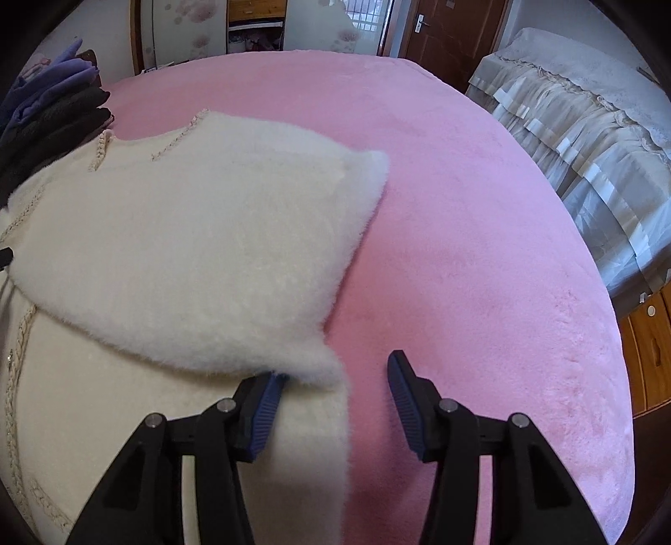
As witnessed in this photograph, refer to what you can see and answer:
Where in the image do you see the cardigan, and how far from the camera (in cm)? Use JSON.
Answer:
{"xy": [201, 250], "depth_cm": 13.4}

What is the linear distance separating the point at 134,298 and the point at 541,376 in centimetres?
26.2

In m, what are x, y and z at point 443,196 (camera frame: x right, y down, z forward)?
(0.095, -0.081, 0.206)

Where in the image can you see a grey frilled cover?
(579, 118)

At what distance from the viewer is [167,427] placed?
6.2 centimetres

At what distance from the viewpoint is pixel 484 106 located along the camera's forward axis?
996 millimetres

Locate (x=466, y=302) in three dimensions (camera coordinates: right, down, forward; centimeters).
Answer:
(8.4, 1.0, 15.0)

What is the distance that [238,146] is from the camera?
0.670 ft

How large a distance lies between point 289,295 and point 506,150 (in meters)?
0.43

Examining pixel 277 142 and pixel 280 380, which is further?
pixel 277 142

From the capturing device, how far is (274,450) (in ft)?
0.31

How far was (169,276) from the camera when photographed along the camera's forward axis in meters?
0.12

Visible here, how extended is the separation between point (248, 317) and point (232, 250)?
0.05m

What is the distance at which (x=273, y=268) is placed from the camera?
5.14 inches

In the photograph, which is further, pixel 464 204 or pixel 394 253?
pixel 464 204

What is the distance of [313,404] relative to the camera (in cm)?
10.8

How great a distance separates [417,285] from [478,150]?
27.6 cm

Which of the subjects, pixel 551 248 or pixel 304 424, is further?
pixel 551 248

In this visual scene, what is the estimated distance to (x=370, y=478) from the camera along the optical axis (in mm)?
94
